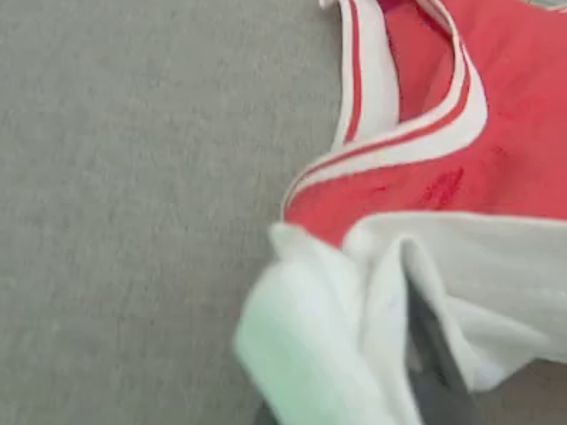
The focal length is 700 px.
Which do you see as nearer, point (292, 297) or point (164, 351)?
point (292, 297)

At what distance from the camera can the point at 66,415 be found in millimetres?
184

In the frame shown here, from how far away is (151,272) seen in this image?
214 mm

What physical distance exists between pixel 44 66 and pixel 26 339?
0.381ft

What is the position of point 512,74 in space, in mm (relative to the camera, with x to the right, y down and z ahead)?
(97, -59, 291)

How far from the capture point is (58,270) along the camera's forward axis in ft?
0.692

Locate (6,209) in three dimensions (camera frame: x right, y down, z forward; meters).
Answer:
(-0.086, -0.001, 0.223)

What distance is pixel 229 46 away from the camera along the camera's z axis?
0.289m

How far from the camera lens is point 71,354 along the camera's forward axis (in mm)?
195

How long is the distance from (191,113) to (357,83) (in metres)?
0.067

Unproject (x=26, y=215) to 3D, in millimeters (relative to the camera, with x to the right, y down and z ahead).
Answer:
(-80, 1, 222)

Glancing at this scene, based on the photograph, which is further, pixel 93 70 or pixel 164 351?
pixel 93 70

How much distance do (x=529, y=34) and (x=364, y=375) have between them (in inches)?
11.06

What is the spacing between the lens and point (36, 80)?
0.262m

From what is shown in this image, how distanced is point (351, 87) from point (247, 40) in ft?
0.167

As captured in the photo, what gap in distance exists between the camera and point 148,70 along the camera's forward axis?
0.272 metres

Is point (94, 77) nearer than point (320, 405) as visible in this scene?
No

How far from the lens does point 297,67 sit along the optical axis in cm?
28.5

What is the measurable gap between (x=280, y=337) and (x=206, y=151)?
0.174 metres

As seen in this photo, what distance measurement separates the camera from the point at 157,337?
200mm

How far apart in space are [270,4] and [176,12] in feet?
0.139

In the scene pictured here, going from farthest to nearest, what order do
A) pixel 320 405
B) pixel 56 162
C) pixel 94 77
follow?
pixel 94 77 > pixel 56 162 > pixel 320 405

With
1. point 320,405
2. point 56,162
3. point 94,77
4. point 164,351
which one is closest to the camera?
point 320,405
